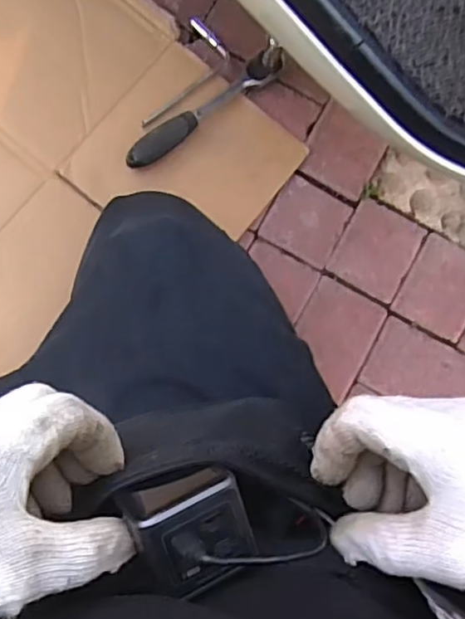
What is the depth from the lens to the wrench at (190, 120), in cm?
78.7
